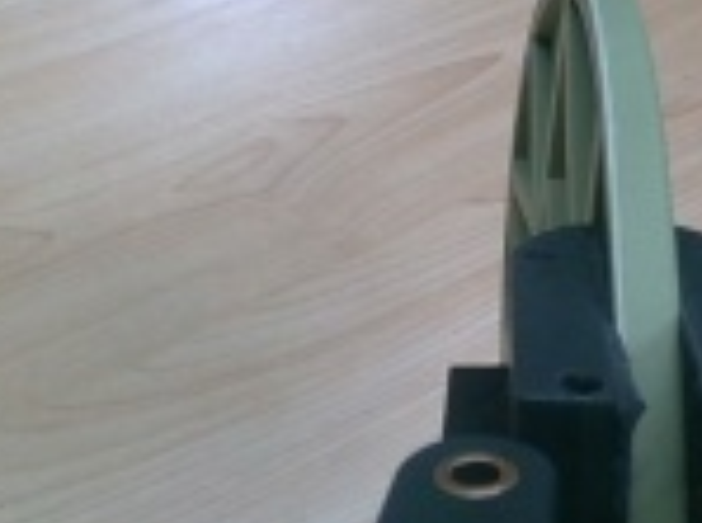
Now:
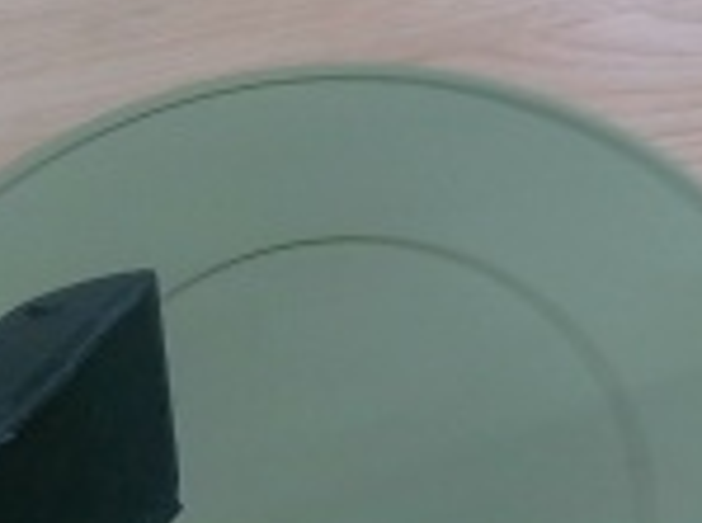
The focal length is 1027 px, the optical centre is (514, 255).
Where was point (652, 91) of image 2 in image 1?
out of view
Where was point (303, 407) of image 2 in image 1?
out of view
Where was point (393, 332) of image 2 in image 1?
out of view
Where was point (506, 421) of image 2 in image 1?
out of view
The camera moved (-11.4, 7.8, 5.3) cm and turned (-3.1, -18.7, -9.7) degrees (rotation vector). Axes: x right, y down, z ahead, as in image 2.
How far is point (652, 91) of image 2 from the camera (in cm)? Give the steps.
Same point in image 1: out of view, so can't triangulate
Estimated depth ≈ 19.6 cm
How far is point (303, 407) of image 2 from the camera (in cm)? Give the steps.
Same point in image 1: out of view, so can't triangulate
Estimated depth ≈ 15.2 cm
